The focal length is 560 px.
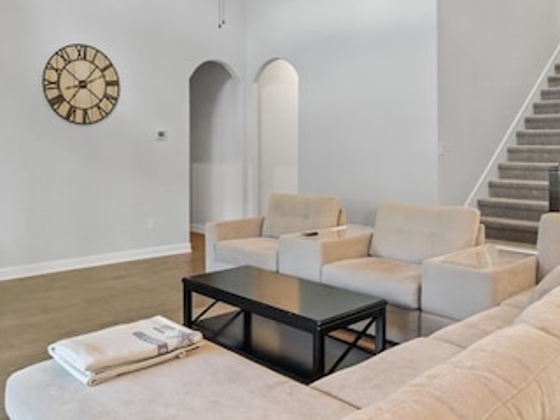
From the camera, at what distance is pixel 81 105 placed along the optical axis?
5.61 metres

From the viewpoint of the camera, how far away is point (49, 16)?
209 inches

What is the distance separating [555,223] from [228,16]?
16.0 ft

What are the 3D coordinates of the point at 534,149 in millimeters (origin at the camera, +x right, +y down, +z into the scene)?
(2822, -697, 6411)

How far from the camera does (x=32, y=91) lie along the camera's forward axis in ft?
17.2

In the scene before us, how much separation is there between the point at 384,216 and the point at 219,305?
4.74 feet

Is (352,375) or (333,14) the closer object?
(352,375)

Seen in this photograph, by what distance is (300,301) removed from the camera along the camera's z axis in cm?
312

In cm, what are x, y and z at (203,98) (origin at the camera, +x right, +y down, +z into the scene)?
(-111, -162, 795)

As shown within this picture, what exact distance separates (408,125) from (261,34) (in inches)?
96.3

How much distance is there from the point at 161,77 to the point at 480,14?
11.8 ft

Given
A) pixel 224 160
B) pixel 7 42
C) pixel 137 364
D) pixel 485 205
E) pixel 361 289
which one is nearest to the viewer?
pixel 137 364

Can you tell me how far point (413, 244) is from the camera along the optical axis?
4122 millimetres

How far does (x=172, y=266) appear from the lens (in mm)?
5868

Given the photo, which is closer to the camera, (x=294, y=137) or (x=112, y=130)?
(x=112, y=130)

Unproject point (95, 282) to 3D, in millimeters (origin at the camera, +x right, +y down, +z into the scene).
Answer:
(-1714, 660, 5162)

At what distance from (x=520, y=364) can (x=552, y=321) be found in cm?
31

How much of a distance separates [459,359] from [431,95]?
4.60m

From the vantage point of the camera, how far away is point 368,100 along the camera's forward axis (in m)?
6.01

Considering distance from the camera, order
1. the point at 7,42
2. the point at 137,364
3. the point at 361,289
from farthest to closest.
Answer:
the point at 7,42 → the point at 361,289 → the point at 137,364

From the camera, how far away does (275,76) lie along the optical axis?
8059mm

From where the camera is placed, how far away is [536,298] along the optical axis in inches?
102

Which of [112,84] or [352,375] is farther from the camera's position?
[112,84]
